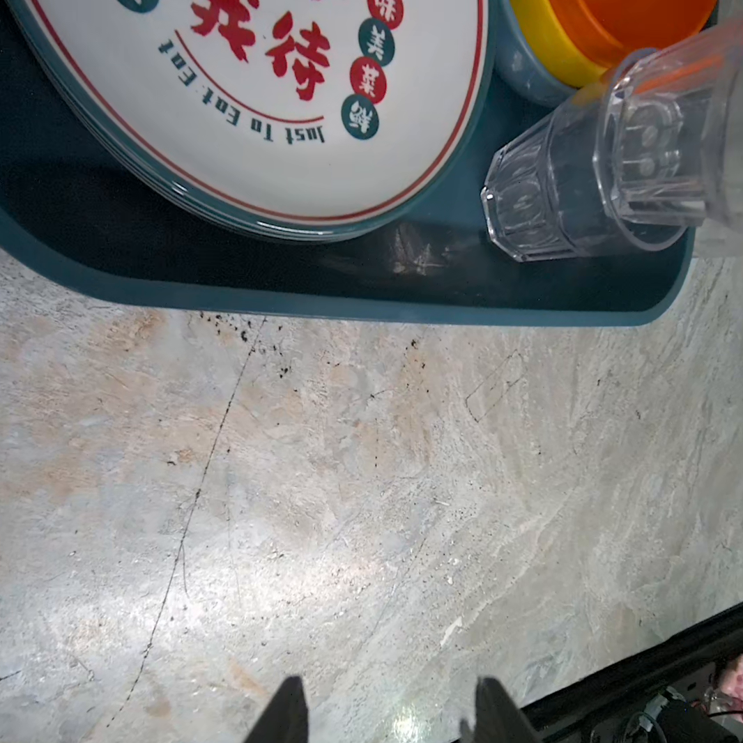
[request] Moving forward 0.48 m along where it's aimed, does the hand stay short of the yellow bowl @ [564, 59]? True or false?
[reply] False
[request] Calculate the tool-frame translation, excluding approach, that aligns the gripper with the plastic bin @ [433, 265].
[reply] Aligning the claw with the plastic bin @ [433, 265] in the gripper's own frame takes 3.0 cm right and 4.4 cm up.
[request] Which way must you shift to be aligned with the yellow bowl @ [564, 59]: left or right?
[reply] I'd say right.
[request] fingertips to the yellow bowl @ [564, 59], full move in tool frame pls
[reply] In gripper coordinates, the offset from the fingertips to the yellow bowl @ [564, 59] is 9.1 cm right, 13.8 cm up and 22.5 cm forward.
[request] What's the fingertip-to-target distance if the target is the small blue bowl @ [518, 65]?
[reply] 28.3 cm from the fingertips.
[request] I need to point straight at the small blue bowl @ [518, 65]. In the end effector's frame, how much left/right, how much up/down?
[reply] Move the gripper 7.1 cm right and 13.8 cm up.
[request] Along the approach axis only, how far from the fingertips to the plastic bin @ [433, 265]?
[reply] 22.7 cm from the fingertips.
